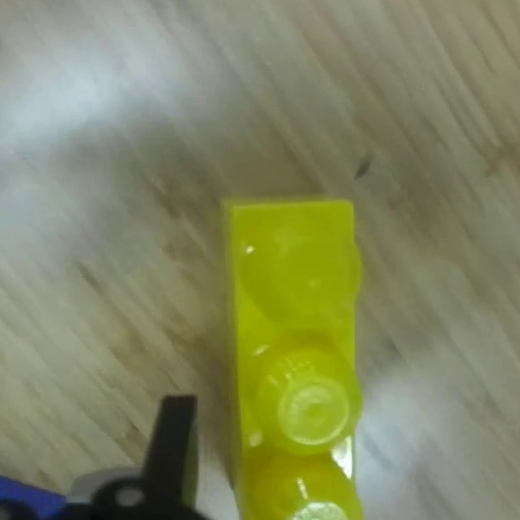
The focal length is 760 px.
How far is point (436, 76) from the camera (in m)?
0.217
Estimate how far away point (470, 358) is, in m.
0.238
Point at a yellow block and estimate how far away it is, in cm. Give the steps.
Pixel: (292, 237)
Opposite edges: (236, 385), (358, 381)
Size in the image = sqrt((358 - 236)^2 + (385 - 381)^2) = 122 px
Actual size: about 3.0 cm
Distance = focal length * actual size / size in the image = 760 * 3.0 / 122 = 18.7 cm
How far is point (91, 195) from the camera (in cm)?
21.0
